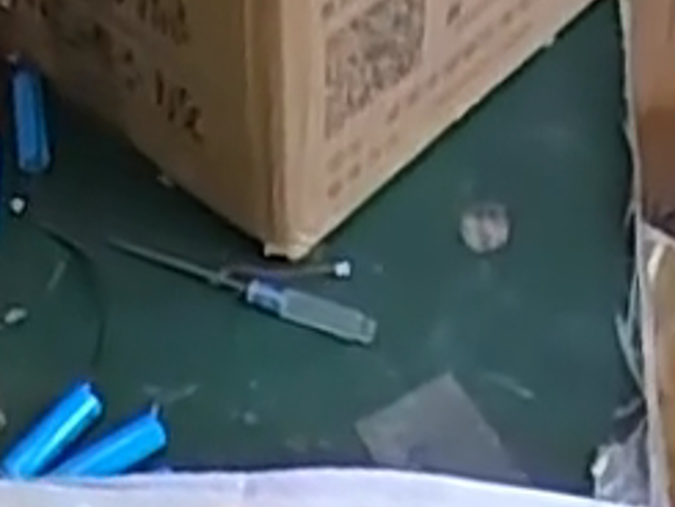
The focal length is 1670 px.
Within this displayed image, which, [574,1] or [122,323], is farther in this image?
[574,1]

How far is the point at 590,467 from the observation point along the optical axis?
2.100 feet

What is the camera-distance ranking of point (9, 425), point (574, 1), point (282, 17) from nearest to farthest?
point (282, 17) < point (9, 425) < point (574, 1)

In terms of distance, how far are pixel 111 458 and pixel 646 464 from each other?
199mm

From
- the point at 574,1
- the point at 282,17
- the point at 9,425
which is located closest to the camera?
the point at 282,17

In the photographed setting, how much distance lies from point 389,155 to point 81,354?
151mm

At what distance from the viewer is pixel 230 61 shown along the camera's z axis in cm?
61.1

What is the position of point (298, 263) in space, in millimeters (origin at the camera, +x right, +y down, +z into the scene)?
(-16, 4, 694)

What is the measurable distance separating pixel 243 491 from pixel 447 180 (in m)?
0.172

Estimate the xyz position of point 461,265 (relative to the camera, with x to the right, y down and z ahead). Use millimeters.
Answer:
(51, 5, 699)

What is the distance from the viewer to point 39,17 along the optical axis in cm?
70.0

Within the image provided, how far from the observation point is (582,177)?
0.716m

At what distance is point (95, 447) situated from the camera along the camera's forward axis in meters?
0.636

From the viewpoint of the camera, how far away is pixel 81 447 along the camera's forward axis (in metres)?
0.637

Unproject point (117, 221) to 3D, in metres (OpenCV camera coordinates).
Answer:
(-0.093, -0.013, 0.703)

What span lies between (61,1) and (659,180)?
776 mm

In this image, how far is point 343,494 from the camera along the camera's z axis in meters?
0.621

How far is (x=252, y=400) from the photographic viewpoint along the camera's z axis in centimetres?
65.6

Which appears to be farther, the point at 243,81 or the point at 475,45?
the point at 475,45

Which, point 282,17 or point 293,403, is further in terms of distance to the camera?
point 293,403

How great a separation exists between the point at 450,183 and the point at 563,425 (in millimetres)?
117

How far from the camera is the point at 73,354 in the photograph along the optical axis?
2.177 ft

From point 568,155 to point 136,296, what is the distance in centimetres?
19.3
